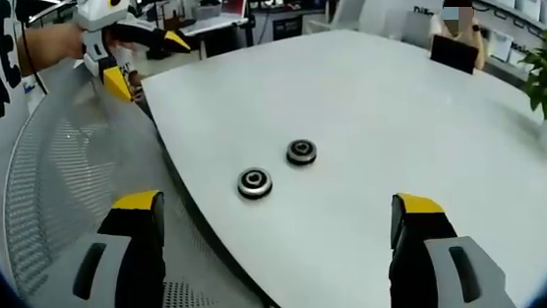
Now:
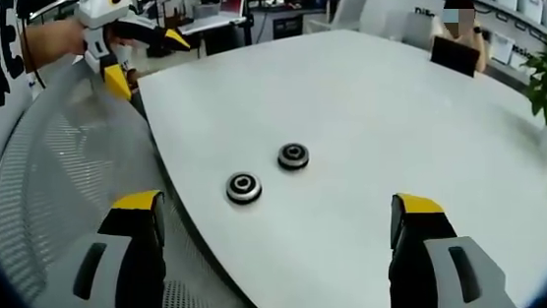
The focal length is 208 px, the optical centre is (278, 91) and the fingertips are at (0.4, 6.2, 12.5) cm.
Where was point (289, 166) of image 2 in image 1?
[298, 162]
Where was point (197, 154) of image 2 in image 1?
[206, 152]
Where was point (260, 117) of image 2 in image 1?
[266, 115]
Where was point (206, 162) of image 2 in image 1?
[213, 160]
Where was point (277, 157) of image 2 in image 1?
[286, 153]
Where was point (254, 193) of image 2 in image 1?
[265, 188]
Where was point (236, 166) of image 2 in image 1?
[246, 163]
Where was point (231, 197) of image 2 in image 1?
[243, 192]
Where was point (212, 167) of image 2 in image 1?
[221, 165]
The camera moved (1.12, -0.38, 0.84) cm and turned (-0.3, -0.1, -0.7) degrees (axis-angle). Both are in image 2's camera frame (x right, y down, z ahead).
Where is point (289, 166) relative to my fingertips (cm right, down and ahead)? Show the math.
Match in image 1: (298, 162)
Lens distortion: small
Corrected for the turn = (298, 162) rotated by (0.3, 0.1, 0.7) degrees = (297, 161)
Shift in x = 297 - 289 = 8 px, too small to triangulate
Depth ~ 26.1 cm
Right of the camera ~ 1.5 cm
Down from the camera ~ 9.9 cm
Offset = (right, down, depth) - fingertips = (1.5, 9.9, 26.1) - (0.4, 6.2, 12.5) = (1.1, 3.7, 13.6) cm
Would the fingertips close on that exact spot? no
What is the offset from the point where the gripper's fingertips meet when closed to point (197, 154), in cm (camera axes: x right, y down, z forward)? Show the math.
Match in image 1: (206, 152)
Lens distortion: small
Corrected for the turn = (206, 152) rotated by (0.3, 0.1, 0.7) degrees = (206, 150)
Shift in x = 206 - 197 = 9 px, too small to triangulate
Depth ~ 29.4 cm
Right of the camera ~ -12.5 cm
Down from the camera ~ 9.6 cm
Offset = (right, down, depth) - fingertips = (-12.5, 9.6, 29.4) - (0.4, 6.2, 12.5) = (-12.9, 3.4, 16.9) cm
Would the fingertips close on that exact spot? no
